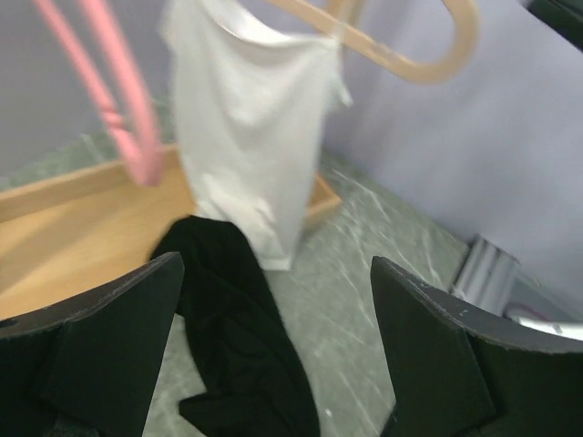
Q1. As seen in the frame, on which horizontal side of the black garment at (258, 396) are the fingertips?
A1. Right.

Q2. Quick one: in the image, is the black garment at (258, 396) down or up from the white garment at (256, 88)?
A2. Down.

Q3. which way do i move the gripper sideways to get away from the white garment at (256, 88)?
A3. Right.

